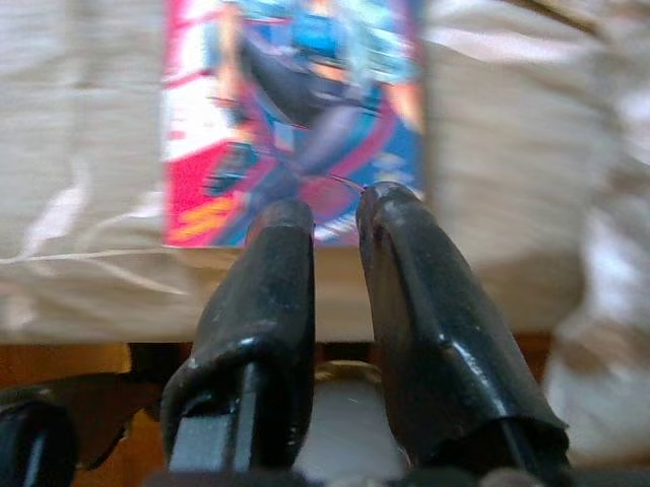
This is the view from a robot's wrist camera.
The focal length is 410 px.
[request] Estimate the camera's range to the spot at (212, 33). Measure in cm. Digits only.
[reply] 23.2
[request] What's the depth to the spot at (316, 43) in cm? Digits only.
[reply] 22.2
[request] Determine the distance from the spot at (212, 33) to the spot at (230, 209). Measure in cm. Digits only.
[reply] 10.2
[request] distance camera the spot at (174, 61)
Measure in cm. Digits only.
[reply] 23.6
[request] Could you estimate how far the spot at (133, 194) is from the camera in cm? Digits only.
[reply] 24.5
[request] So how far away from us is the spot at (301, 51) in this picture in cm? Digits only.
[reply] 22.2
